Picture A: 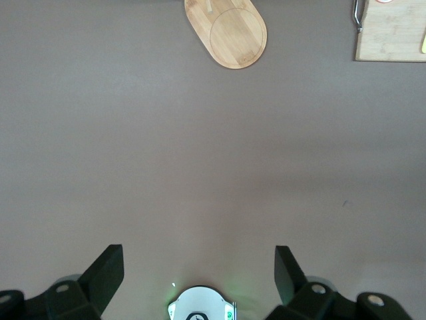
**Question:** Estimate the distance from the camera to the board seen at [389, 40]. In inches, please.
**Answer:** About 22.4in.

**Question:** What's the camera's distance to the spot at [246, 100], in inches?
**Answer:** About 24.4in.

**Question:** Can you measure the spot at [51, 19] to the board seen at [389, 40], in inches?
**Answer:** About 30.3in.

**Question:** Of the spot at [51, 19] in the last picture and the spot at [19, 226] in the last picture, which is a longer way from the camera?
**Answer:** The spot at [19, 226] in the last picture.

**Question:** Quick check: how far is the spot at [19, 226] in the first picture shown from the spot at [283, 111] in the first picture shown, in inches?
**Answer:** About 30.4in.

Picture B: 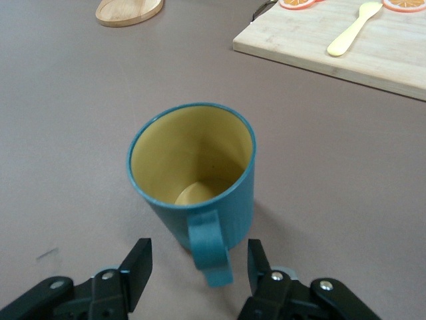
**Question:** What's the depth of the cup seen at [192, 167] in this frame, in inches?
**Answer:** About 9.0in.

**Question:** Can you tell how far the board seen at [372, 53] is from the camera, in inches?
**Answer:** About 12.7in.

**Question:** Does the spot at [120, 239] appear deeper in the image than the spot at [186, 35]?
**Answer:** No.

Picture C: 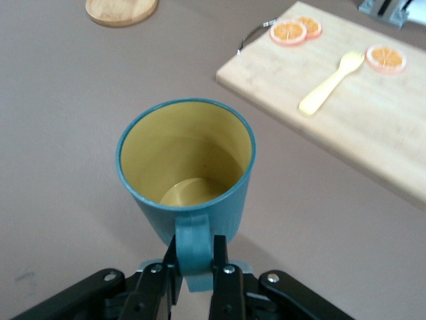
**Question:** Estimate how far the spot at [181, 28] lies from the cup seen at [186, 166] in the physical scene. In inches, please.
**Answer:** About 13.9in.

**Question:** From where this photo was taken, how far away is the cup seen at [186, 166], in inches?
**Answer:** About 8.9in.

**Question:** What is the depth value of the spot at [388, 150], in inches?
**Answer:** About 12.7in.

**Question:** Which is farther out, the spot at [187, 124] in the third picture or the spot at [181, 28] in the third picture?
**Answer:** The spot at [181, 28] in the third picture.

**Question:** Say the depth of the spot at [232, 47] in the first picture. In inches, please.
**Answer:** About 23.0in.

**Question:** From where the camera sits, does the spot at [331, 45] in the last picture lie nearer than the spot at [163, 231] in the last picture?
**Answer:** No.

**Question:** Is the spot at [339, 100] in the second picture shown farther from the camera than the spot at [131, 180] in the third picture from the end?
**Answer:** No.

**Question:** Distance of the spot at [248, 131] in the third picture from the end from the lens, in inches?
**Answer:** About 25.0in.

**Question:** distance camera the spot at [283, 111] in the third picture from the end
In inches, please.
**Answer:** About 24.6in.

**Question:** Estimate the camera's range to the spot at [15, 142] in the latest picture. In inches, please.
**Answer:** About 14.3in.

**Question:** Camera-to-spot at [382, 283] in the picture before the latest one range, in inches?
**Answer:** About 7.4in.

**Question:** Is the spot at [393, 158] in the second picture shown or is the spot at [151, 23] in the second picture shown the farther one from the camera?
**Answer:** The spot at [151, 23] in the second picture shown.

